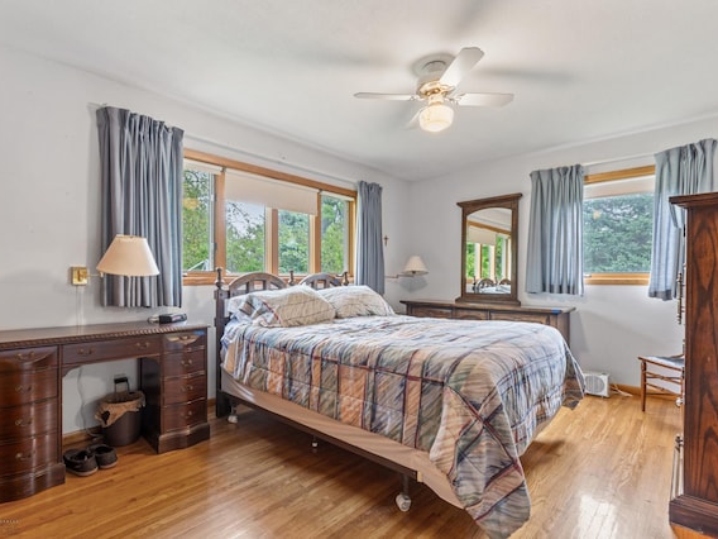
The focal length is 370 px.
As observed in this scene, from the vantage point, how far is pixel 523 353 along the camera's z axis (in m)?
2.03

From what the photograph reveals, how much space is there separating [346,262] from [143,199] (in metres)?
2.49

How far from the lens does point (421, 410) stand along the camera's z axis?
1.74m

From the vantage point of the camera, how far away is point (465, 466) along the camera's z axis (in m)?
1.55

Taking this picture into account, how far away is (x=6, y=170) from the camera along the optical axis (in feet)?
7.37

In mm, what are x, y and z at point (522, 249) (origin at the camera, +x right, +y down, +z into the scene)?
(1923, -231, 4450)

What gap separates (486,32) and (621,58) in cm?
100

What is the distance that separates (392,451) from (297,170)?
305 cm

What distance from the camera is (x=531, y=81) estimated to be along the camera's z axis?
2.73 m

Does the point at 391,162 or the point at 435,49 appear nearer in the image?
the point at 435,49

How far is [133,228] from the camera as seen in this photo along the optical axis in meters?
2.65

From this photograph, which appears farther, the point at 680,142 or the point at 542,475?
the point at 680,142

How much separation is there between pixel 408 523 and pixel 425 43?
2.59 m

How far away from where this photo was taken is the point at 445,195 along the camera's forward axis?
516cm

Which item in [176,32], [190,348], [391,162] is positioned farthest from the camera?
[391,162]

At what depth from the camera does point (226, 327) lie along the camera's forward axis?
9.91ft

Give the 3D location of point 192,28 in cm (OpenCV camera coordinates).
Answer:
(-95, -137, 210)

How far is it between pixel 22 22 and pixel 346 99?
2.03 m

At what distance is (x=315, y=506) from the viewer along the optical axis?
1.85 meters

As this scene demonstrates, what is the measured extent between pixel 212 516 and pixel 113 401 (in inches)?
51.5

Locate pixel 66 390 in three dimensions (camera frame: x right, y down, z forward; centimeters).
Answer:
(-197, 81, 246)

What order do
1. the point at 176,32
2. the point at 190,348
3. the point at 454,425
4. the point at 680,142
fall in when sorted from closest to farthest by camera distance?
the point at 454,425
the point at 176,32
the point at 190,348
the point at 680,142

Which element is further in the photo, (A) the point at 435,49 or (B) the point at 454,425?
(A) the point at 435,49
